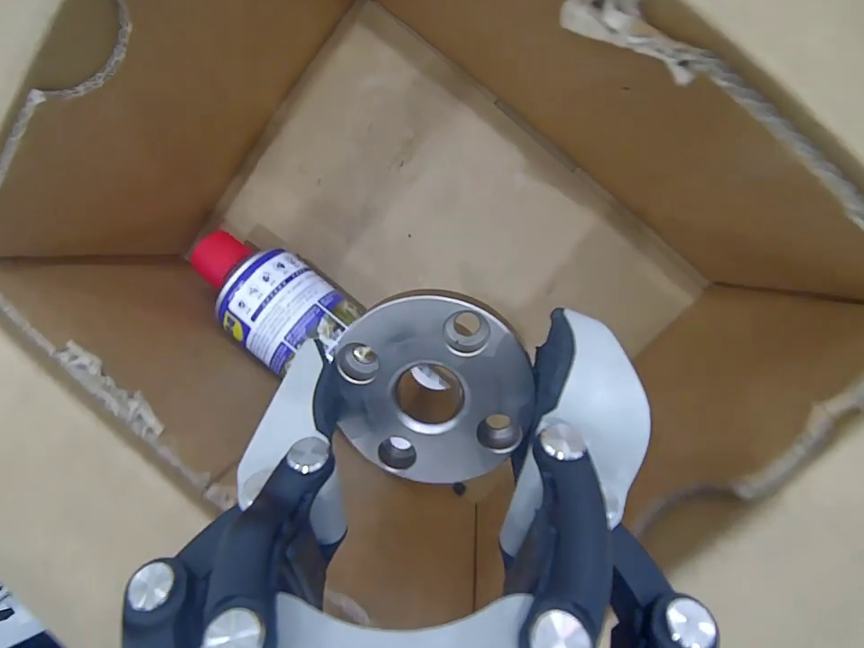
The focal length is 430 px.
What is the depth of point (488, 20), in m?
0.181
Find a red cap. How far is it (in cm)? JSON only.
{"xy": [219, 254], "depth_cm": 26.2}
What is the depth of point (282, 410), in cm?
10.1
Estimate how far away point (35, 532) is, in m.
0.186
